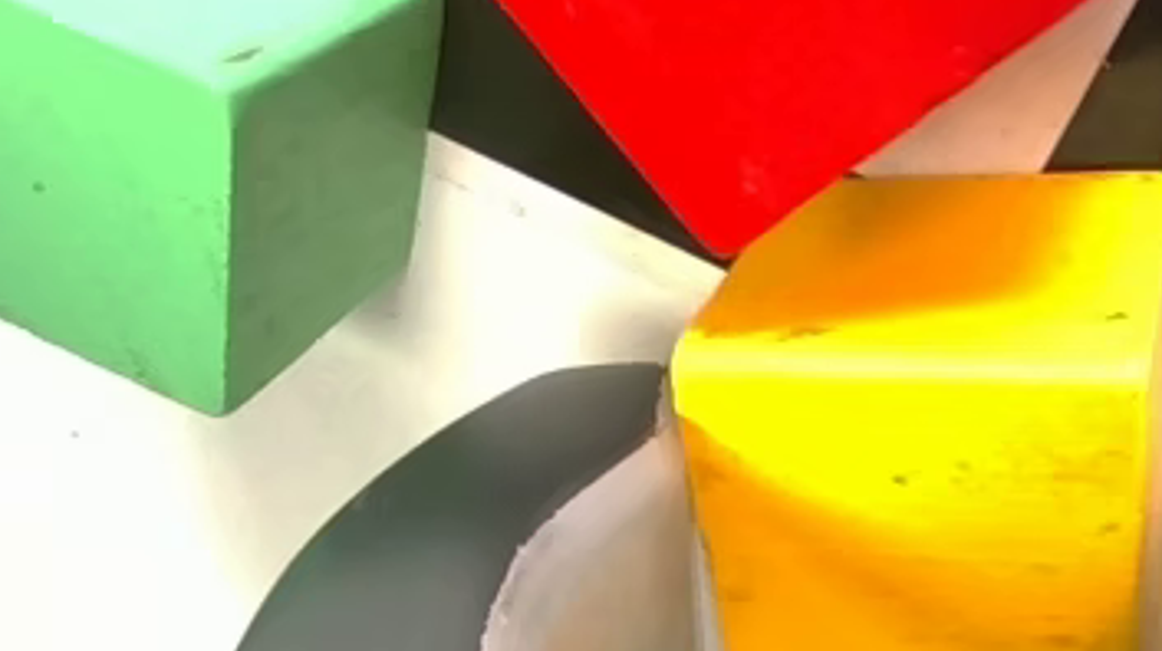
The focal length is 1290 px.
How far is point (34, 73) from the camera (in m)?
0.120
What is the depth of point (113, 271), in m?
0.132
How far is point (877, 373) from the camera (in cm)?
10.6
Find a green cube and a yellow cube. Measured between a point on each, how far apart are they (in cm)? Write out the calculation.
Green cube: at (162, 83), depth: about 11.6 cm
Yellow cube: at (916, 383), depth: about 10.5 cm
Offset in the image plane: about 7.2 cm
Depth offset = 11.6 - 10.5 = 1.1 cm
Straight-line distance = sqrt(offset in the image plane^2 + depth offset^2) = sqrt(7.2^2 + 1.1^2) = 7.3 cm
